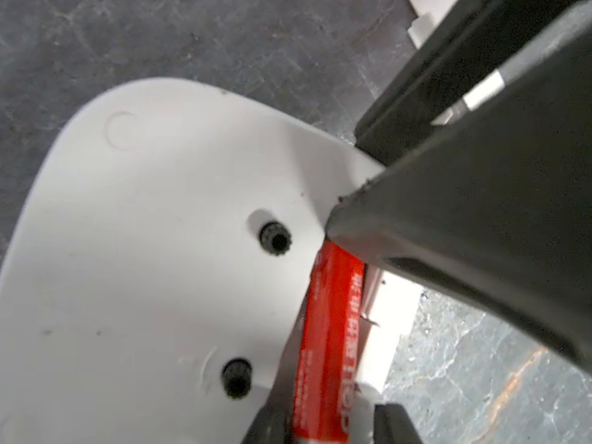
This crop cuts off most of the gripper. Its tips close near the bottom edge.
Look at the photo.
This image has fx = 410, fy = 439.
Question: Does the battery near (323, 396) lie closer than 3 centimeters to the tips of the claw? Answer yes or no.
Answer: Yes.

